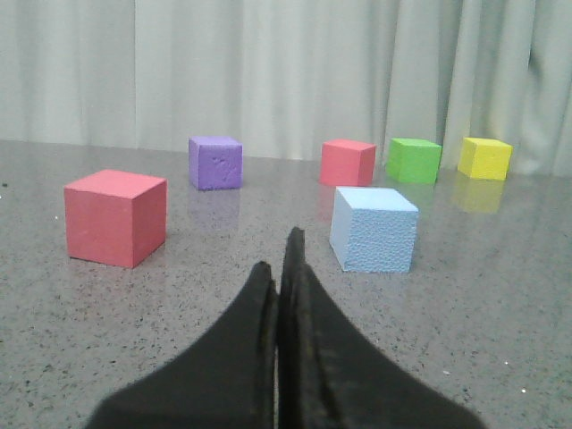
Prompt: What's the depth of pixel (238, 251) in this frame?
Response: about 40.5 cm

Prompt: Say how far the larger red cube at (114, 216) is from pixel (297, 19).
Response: about 50.8 cm

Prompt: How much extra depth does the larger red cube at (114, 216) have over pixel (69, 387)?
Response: about 11.6 cm

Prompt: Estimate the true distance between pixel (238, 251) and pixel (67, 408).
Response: about 20.3 cm

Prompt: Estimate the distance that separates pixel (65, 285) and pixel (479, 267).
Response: about 35.5 cm

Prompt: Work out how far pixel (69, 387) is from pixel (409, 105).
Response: about 67.7 cm

